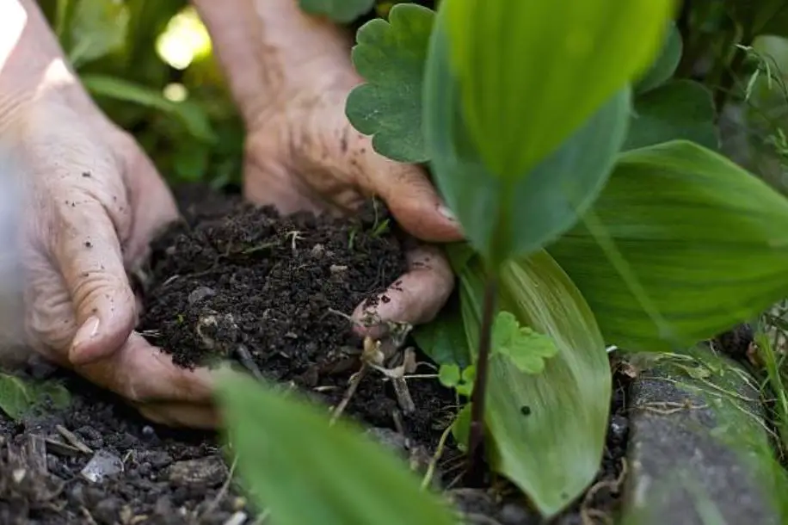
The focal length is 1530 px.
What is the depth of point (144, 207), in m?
0.94
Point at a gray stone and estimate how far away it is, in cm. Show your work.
Pixel: (199, 472)
Edges: (169, 473), (226, 470)
Apparent size = √((226 − 169)² + (473 − 470)²) = 57 px
Actual size ≈ 2.8 cm
Distance from the camera = focal length × actual size ÷ apparent size = 1530 × 2.8 ÷ 57 = 75.2 cm
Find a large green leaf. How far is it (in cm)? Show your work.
Pixel: (552, 398)
Edges: (526, 261), (560, 509)
Apparent size = √((560 − 526)² + (509 − 261)²) = 250 px
Actual size ≈ 12.0 cm
Distance from the camera = focal length × actual size ÷ apparent size = 1530 × 12.0 ÷ 250 = 73.4 cm
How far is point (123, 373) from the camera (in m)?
0.81
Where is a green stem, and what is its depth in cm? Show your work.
Pixel: (481, 387)
Edges: (472, 485), (491, 272)
Apparent size = √((491 − 472)² + (485 − 272)²) = 214 px
Actual size ≈ 9.6 cm
Distance from the camera = focal length × actual size ÷ apparent size = 1530 × 9.6 ÷ 214 = 68.6 cm
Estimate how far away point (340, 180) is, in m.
0.91
